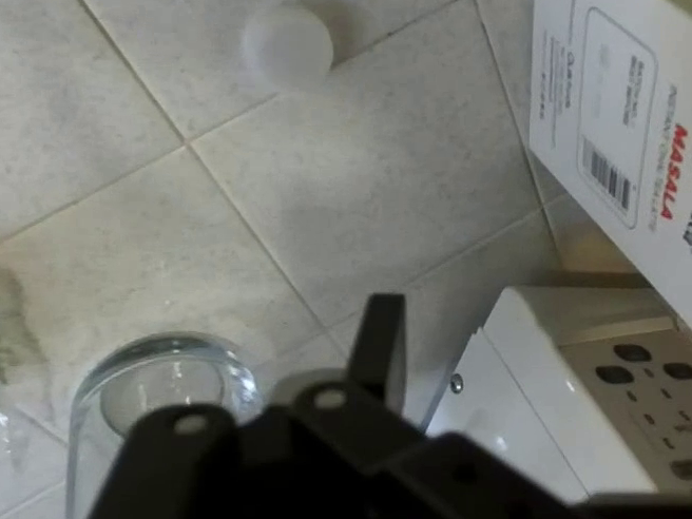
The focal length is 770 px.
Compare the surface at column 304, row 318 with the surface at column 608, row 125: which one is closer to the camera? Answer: The surface at column 608, row 125 is the nearer one.
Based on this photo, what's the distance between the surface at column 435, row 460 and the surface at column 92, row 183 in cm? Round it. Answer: Around 20 cm, point to point.
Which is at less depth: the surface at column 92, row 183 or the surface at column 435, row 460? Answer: The nearer one is the surface at column 435, row 460.
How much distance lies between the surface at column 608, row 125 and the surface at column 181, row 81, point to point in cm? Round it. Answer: Straight line: 14 cm.
